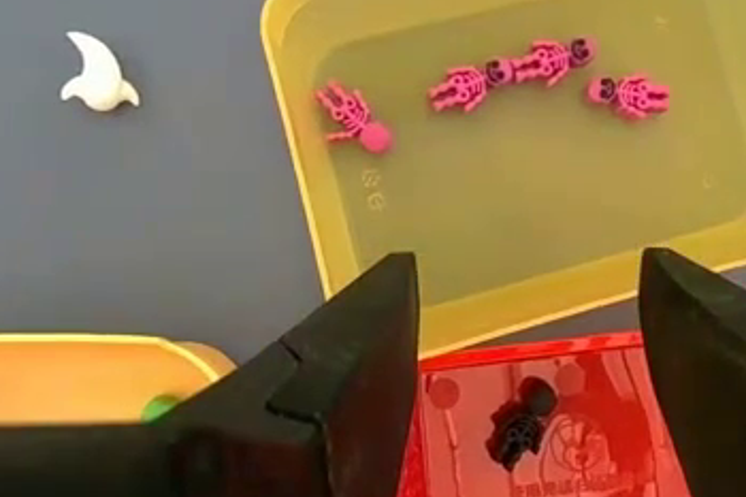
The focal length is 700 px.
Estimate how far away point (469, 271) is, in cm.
27.7
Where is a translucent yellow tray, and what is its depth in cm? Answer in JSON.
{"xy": [529, 188], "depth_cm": 28.2}
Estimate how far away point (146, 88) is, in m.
0.274
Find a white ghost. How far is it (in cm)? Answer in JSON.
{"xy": [96, 86], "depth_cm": 26.3}
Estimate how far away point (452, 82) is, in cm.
27.4
